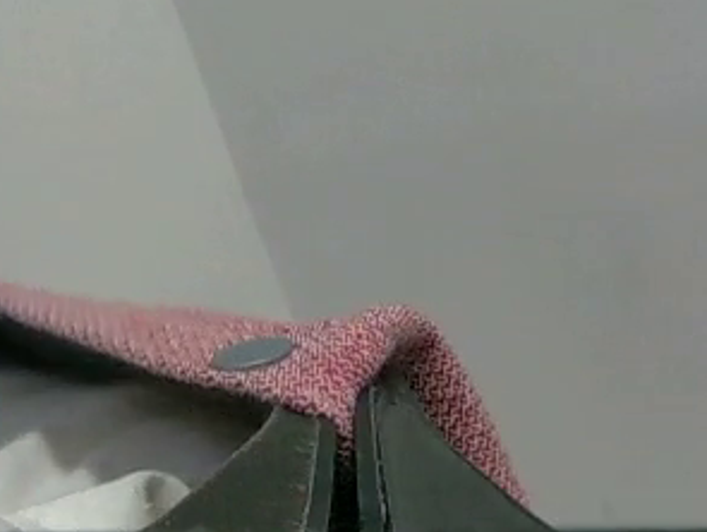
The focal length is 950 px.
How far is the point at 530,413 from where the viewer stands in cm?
92.7

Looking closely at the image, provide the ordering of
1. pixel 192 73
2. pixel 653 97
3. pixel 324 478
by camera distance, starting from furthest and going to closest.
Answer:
pixel 192 73, pixel 653 97, pixel 324 478

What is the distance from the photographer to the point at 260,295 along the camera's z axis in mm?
1110

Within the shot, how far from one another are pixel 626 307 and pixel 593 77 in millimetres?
200

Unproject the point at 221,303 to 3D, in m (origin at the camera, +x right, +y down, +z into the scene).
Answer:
(-0.149, 0.041, 1.071)

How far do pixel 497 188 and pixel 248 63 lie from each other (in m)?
0.322

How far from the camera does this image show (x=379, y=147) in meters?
0.918

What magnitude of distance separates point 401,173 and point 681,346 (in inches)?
12.03

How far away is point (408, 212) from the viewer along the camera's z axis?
3.044ft

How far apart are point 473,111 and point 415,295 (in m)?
0.223

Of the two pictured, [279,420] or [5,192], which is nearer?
[279,420]

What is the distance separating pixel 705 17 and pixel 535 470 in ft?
1.611

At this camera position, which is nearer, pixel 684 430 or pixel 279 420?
pixel 279 420

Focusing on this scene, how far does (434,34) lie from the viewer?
820mm

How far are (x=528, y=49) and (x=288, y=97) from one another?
0.989 ft

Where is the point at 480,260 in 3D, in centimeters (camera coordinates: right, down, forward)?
(11.9, -0.6, 88.9)

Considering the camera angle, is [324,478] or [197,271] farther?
[197,271]

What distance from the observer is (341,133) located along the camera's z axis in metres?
0.947

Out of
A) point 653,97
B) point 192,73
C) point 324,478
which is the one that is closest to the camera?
point 324,478

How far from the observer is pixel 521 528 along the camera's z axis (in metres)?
0.080

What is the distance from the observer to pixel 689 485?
83.5 cm

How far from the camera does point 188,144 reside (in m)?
1.038

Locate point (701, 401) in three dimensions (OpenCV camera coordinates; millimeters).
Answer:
(290, 113, 789)
